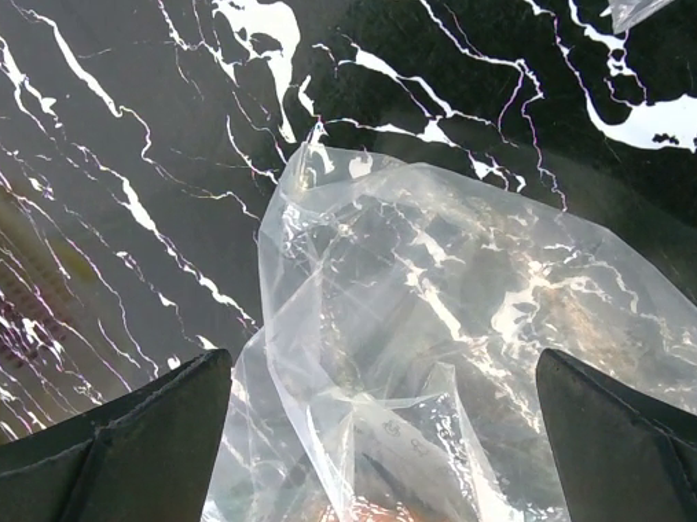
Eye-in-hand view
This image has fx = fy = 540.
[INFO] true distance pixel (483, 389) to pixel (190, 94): 6.8 in.
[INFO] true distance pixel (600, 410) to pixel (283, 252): 5.9 in.
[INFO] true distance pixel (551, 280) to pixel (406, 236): 2.2 in.
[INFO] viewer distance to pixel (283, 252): 8.9 in.
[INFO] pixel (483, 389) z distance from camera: 8.1 in.
